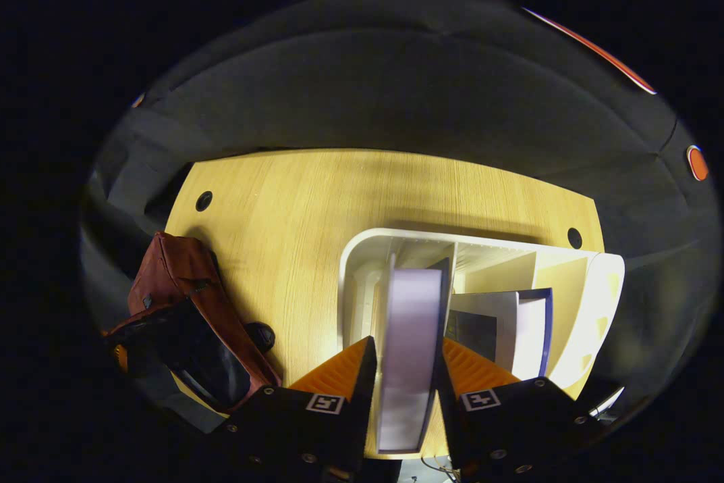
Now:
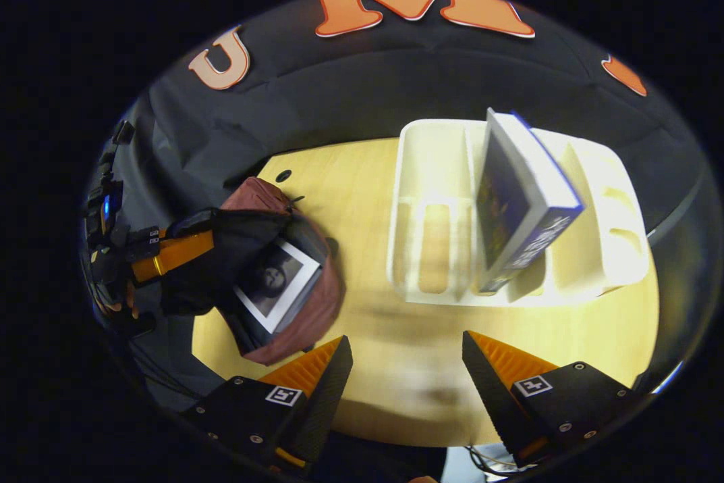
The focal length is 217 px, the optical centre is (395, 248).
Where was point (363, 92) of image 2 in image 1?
[291, 99]
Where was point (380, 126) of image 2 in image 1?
[319, 141]
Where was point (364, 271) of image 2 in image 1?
[312, 352]
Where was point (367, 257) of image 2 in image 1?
[312, 338]
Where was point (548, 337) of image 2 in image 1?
hidden
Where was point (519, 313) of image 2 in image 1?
hidden
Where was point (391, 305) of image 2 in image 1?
hidden
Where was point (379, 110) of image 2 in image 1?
[317, 123]
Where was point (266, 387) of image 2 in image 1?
on the gripper
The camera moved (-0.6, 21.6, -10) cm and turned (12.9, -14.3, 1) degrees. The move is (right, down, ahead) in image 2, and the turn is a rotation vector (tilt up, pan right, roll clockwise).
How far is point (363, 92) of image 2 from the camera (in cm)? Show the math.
Same point in image 1: (291, 99)
Lens distortion: too large to triangulate
Estimated depth ~ 33.2 cm
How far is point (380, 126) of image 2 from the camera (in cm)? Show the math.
Same point in image 1: (319, 141)
Lens distortion: too large to triangulate
Estimated depth ~ 45.1 cm
